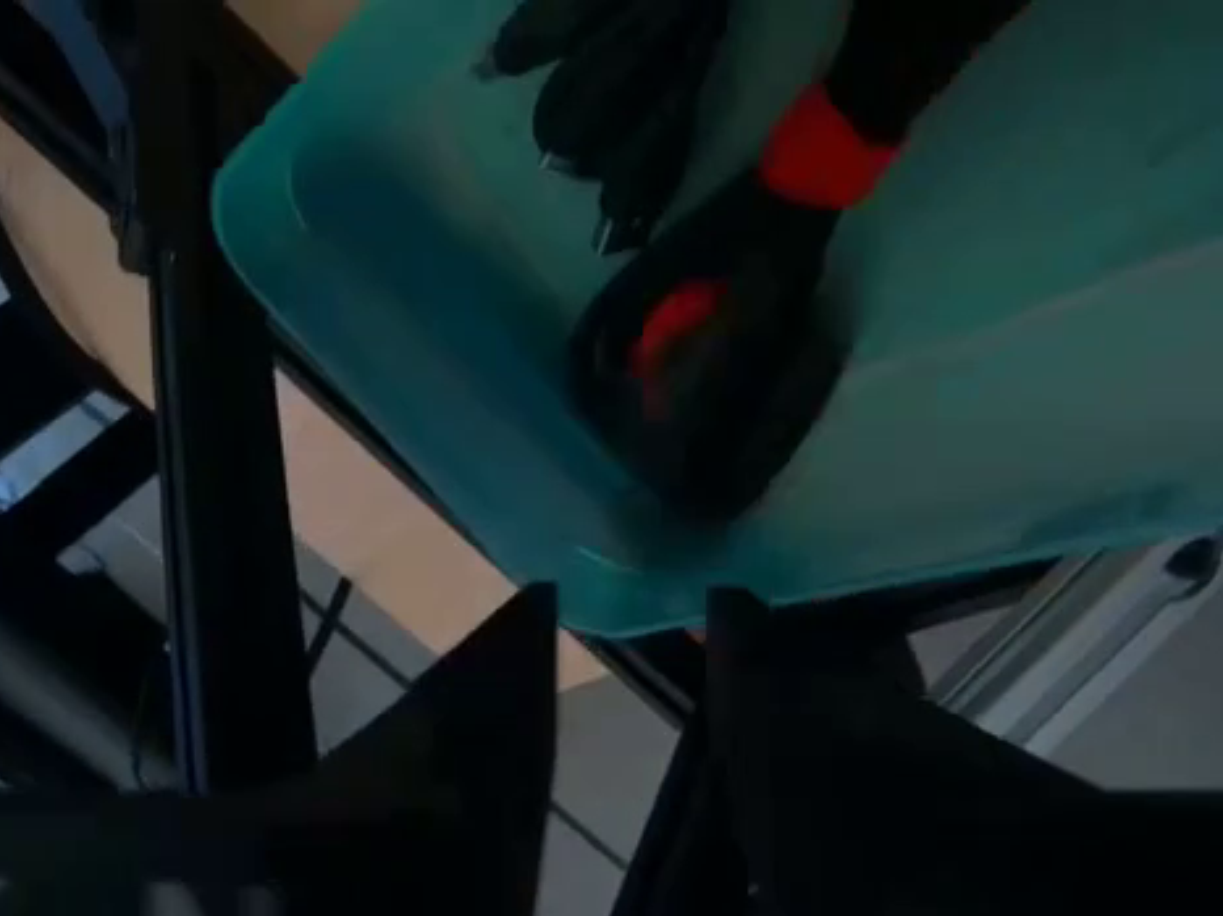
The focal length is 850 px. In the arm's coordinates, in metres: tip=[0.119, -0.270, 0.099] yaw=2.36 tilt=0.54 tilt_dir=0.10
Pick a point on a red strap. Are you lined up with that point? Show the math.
Red strap: at (825, 166)
Going straight down, the gripper lands at: (797, 232)
Offset right in the image: about 0.003 m
Offset up in the image: about 0.016 m
Image right, in the arm's axes = (cos(yaw), sin(yaw)) = (cos(2.36), sin(2.36)) = (-0.710, 0.704)
Image up, in the arm's axes = (-sin(yaw), cos(yaw)) = (-0.704, -0.710)
Move = offset right * image right + offset up * image up = 0.003 * (-0.710, 0.704) + 0.016 * (-0.704, -0.710) = (-0.013, -0.009) m
Goal = tip + move = (0.119, -0.270) + (-0.013, -0.009) = (0.106, -0.279) m
Distance to move = sqrt((-0.013)^2 + (-0.009)^2) = 0.016 m
Lined up (within 0.02 m)? 0.016 < 0.02, so yes
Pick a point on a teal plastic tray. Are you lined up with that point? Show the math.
Teal plastic tray: at (1116, 274)
Going straight down, the gripper lands at: (797, 232)
Offset right in the image: about 0.063 m
Offset up in the image: about 0.002 m
Image right, in the arm's axes = (cos(yaw), sin(yaw)) = (cos(2.36), sin(2.36)) = (-0.710, 0.704)
Image up, in the arm's axes = (-sin(yaw), cos(yaw)) = (-0.704, -0.710)
Move = offset right * image right + offset up * image up = 0.063 * (-0.710, 0.704) + 0.002 * (-0.704, -0.710) = (-0.046, 0.043) m
Goal = tip + move = (0.119, -0.270) + (-0.046, 0.043) = (0.073, -0.227) m
Distance to move = sqrt((-0.046)^2 + 0.043^2) = 0.063 m
Lined up (within 0.02 m)? 0.063 >= 0.02, so no
